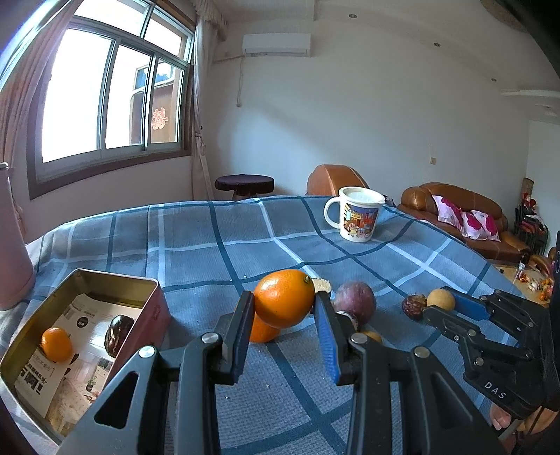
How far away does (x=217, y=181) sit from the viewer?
2057 mm

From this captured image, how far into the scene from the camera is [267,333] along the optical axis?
0.186 metres

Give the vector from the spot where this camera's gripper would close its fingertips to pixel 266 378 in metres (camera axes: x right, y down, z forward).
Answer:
(-0.013, 0.083, 0.027)

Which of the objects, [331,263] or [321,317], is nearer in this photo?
[321,317]

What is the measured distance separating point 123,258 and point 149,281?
161mm

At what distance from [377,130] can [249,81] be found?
5.392ft

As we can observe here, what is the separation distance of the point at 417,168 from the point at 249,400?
298.1cm

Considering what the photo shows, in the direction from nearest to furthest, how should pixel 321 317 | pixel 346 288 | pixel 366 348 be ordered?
pixel 366 348 → pixel 321 317 → pixel 346 288

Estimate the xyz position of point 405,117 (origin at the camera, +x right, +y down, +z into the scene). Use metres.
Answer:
(1.527, -1.538, 2.015)

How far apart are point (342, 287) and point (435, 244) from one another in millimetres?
277

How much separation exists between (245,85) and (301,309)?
2771 millimetres

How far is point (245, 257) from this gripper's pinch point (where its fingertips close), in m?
0.223

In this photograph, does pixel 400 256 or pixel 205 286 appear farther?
pixel 400 256

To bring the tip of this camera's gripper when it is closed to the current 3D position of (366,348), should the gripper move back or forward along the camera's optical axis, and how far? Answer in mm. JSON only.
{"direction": "back", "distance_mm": 59}

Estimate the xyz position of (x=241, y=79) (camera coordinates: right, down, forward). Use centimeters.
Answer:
(-49.3, -195.3, 203.0)

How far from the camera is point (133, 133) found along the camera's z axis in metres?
1.286

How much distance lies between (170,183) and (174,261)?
1.903 m

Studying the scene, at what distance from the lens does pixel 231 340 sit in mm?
77

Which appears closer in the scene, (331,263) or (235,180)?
(331,263)

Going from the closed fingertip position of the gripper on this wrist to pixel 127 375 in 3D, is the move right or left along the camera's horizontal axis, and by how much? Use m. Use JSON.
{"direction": "left", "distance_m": 0.054}

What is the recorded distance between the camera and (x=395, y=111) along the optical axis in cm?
200.6

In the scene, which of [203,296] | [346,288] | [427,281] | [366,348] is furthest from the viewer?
[427,281]

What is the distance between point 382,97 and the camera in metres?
1.962

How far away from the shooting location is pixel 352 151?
90.74 inches

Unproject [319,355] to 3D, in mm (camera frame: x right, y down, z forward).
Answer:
(36, 110, 185)

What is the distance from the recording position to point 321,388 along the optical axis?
5.92 inches

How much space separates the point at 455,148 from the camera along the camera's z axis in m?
2.055
